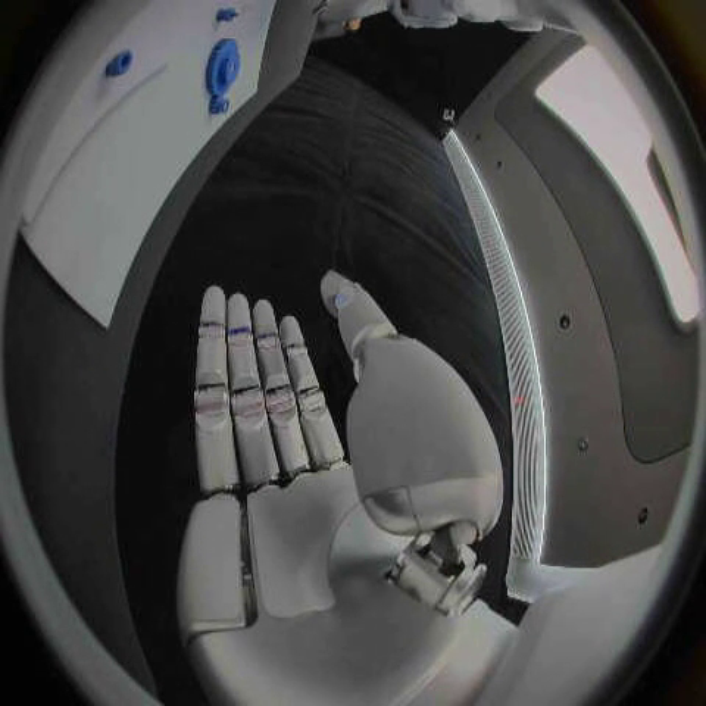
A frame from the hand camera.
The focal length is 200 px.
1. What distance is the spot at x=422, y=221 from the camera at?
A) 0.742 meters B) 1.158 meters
B
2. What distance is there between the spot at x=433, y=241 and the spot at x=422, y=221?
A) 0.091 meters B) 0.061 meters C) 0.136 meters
C
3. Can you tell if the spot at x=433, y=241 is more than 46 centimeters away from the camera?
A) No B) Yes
B
